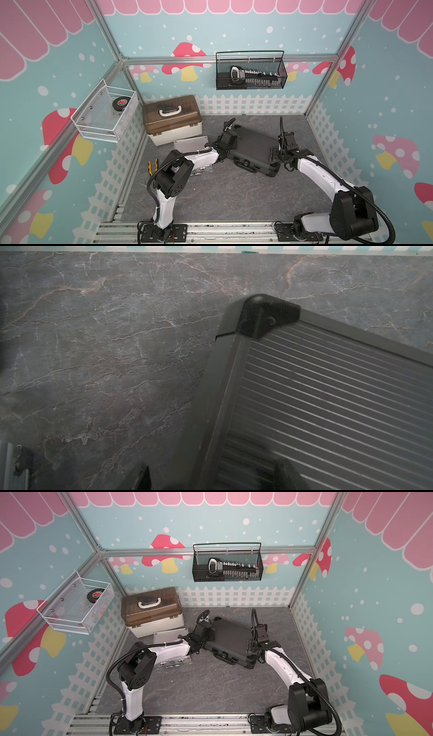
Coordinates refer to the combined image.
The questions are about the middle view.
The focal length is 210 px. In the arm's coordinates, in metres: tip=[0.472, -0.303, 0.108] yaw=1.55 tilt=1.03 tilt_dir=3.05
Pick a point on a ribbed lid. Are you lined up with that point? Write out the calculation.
Ribbed lid: pixel (364, 415)
Where the gripper would land, going straight down: (210, 474)
Error right in the picture ≈ 0.092 m
Error up in the picture ≈ 0.030 m
Picture right, in the arm's axes = (cos(yaw), sin(yaw)) = (cos(1.55), sin(1.55)) = (0.021, 1.000)
Picture up, in the arm's axes = (-sin(yaw), cos(yaw)) = (-1.000, 0.021)
Move = error right × picture right + error up × picture up = 0.092 × (0.021, 1.000) + 0.030 × (-1.000, 0.021) = (-0.028, 0.093) m
Goal = tip + move = (0.472, -0.303) + (-0.028, 0.093) = (0.444, -0.210) m
Distance to move = √((-0.028)² + 0.093²) = 0.097 m
Lined up (within 0.02 m)? 0.097 ≥ 0.02, so no
